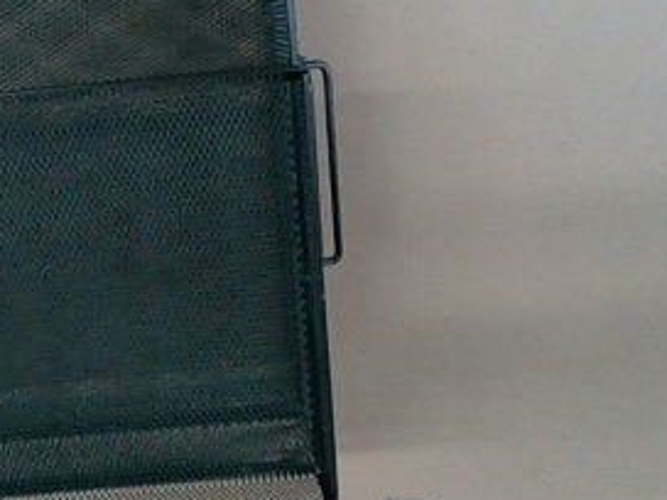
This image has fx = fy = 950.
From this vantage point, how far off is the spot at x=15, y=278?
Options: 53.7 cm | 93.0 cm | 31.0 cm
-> 53.7 cm
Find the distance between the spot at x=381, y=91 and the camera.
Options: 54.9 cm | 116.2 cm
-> 54.9 cm
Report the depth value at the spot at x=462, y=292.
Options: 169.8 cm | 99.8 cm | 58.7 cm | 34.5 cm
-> 58.7 cm
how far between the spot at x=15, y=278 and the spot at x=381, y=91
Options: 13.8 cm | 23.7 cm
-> 23.7 cm
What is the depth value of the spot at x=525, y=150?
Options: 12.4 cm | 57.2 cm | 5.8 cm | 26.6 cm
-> 57.2 cm
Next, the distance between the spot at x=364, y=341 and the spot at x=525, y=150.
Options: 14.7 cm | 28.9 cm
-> 14.7 cm
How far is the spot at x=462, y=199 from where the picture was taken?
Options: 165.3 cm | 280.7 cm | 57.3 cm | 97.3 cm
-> 57.3 cm
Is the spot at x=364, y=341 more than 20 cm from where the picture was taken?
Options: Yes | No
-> Yes
